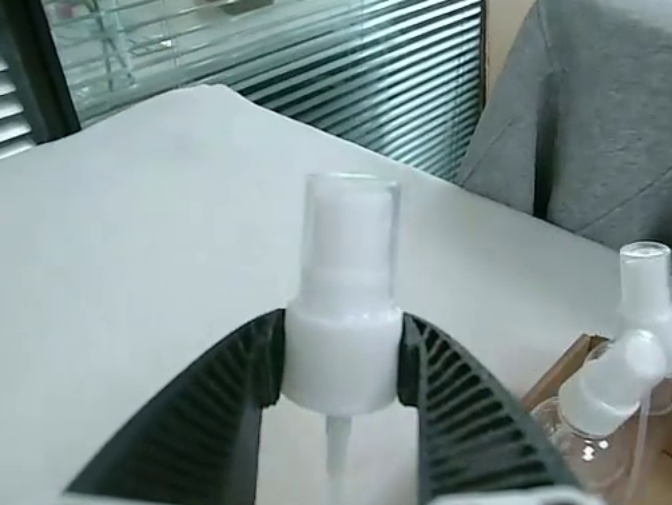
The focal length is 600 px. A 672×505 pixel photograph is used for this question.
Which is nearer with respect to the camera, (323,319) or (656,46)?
(323,319)

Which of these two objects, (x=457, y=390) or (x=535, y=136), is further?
(x=535, y=136)

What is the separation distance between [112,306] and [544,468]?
390mm

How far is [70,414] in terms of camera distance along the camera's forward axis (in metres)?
0.360

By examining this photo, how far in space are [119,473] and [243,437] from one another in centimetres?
2.1

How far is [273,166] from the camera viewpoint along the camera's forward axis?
56.4 cm

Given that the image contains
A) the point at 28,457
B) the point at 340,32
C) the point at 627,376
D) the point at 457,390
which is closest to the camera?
the point at 457,390

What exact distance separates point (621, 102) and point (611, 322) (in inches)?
5.59

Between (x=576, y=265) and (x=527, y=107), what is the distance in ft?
0.395

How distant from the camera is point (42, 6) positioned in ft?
1.901

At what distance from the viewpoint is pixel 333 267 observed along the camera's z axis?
122mm

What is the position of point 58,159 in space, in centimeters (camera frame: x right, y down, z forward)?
(-26.7, -9.0, 59.2)

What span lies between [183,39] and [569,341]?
0.566m

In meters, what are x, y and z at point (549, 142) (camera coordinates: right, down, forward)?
(0.158, -0.081, 0.440)

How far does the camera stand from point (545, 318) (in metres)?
0.395

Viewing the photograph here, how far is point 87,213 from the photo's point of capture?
51.8 centimetres

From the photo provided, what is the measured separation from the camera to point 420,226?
1.575 ft

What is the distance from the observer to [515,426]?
0.311ft

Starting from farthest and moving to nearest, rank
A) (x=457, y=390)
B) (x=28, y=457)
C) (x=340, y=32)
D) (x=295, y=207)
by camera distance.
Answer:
(x=340, y=32), (x=295, y=207), (x=28, y=457), (x=457, y=390)

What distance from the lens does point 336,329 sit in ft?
0.401

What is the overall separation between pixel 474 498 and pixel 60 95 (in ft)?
2.100

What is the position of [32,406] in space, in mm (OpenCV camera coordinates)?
(-179, 91, 366)
